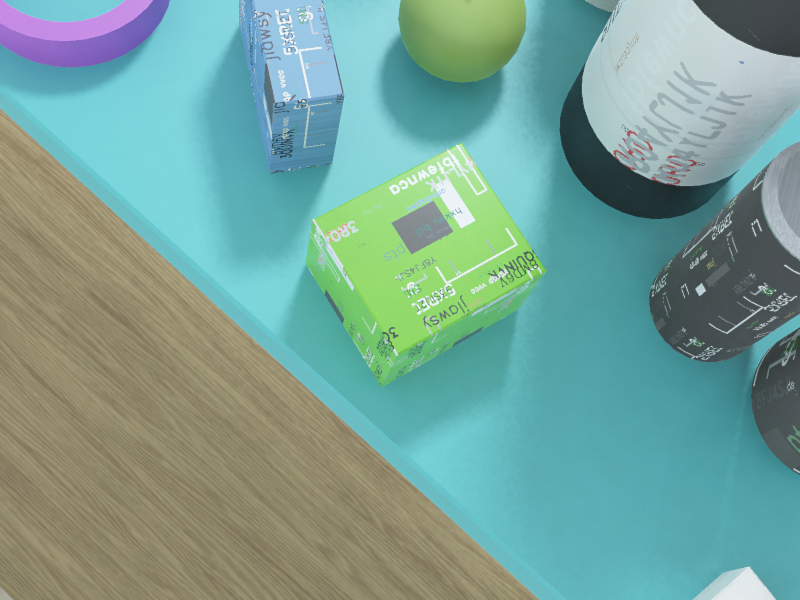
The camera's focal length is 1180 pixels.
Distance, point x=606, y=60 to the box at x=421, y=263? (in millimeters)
Approximately 118 mm.
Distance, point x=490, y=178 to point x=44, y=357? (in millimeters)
Approximately 972 mm.
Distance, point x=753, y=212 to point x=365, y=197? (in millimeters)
Approximately 155 mm.
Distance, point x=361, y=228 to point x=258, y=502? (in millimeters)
Approximately 950 mm.
